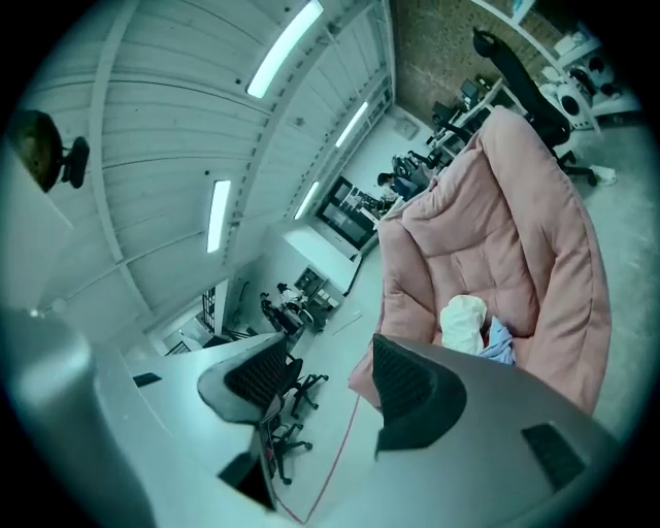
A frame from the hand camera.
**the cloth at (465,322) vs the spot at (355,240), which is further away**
the spot at (355,240)

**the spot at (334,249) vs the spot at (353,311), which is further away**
the spot at (334,249)

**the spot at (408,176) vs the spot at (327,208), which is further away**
the spot at (327,208)

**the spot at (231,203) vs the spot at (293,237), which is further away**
the spot at (293,237)

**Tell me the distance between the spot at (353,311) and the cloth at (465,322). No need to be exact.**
2.8 m

